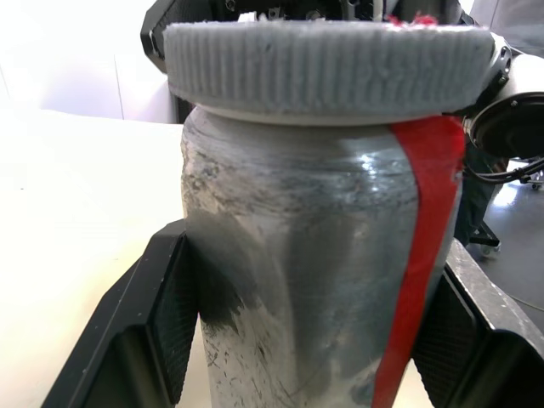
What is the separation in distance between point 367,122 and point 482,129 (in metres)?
0.287

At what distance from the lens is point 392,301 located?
61mm

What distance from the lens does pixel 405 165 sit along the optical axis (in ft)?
0.188

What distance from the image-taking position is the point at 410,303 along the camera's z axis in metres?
0.063

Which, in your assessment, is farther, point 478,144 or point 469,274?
point 478,144

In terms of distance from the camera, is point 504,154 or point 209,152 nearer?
point 209,152

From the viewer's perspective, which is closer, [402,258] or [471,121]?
[402,258]

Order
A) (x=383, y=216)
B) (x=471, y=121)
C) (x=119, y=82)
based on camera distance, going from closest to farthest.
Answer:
(x=383, y=216) < (x=471, y=121) < (x=119, y=82)

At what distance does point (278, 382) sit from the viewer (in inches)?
2.73

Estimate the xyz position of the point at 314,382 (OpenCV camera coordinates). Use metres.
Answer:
(0.008, 0.036, 0.066)

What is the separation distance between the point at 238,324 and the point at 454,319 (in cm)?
4.2

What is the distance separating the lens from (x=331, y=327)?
2.38 inches

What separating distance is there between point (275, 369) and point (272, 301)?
1.8cm

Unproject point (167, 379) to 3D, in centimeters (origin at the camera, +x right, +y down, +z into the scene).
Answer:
(-2.1, 3.6, 6.7)

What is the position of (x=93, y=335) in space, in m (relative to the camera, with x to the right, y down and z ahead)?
(-0.031, 0.023, 0.058)

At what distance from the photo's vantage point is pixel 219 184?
0.199ft

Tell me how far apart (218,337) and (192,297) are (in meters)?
0.011

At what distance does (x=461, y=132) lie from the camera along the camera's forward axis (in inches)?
2.43

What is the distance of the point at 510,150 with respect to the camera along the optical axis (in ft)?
0.937

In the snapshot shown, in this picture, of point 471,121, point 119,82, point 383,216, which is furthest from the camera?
point 119,82

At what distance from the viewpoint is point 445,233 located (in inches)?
2.37
